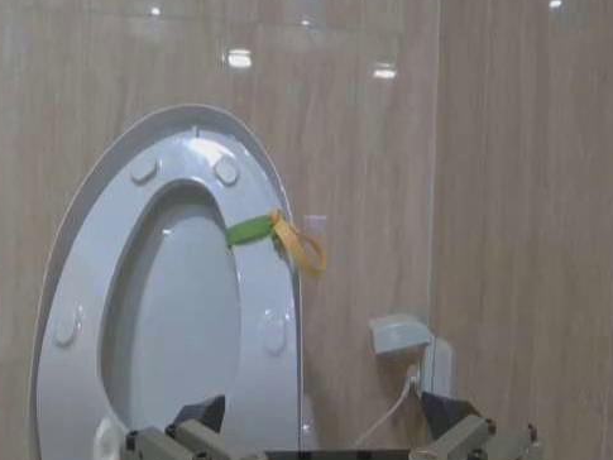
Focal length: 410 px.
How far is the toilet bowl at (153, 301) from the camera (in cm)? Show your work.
Actual size ≈ 37.7 cm
Endpoints: (40, 310), (298, 291)
Size in pixels = √((298 − 40)² + (310 − 291)²) = 259 px
Depth = focal length × actual size ÷ size in pixels = 410 × 37.7 ÷ 259 = 59.7 cm
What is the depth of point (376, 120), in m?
0.911
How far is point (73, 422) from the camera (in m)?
0.556
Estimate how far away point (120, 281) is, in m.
0.618
